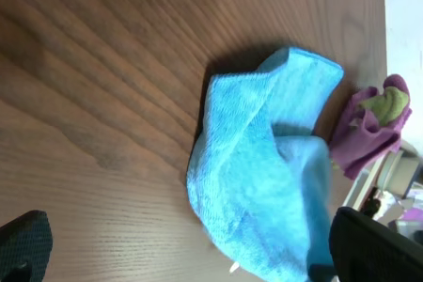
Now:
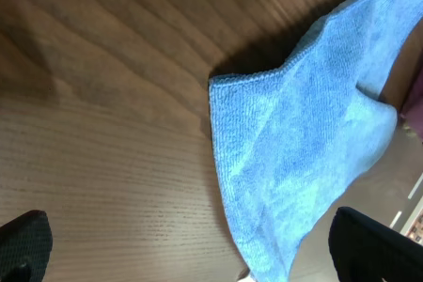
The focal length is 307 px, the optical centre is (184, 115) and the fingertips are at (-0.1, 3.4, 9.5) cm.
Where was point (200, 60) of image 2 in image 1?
[182, 130]
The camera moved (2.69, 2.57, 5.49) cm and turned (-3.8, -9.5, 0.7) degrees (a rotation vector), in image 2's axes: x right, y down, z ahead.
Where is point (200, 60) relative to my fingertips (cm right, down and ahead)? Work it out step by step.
In image 1: (182, 130)
Lens distortion: small
Corrected for the turn = (182, 130) rotated by (3.8, 9.5, -0.7) degrees = (233, 109)
Parallax in y = 109 − 60 = 49 px
Pixels from centre = 109 − 115 = -6 px
Depth = (focal length × move down − pixels from centre × move ahead) ÷ parallax = (307 × 2.57 − (-6) × 5.49) ÷ 49 = (788.99 − (-32.94)) ÷ 49 = 821.93 ÷ 49 = 16.8 cm
Right of the camera = (x − centre x) × depth ÷ focal length = (200 − 184) × 16.8 ÷ 307 = 0.9 cm
Down from the camera = (y − centre y) × depth ÷ focal length = (60 − 115) × 16.8 ÷ 307 = -3.0 cm
From the fingertips = (right, down, depth) − fingertips = (0.9, -3.0, 16.8) − (-0.1, 3.4, 9.5) = (1.0, -6.4, 7.3) cm
Between the fingers? no
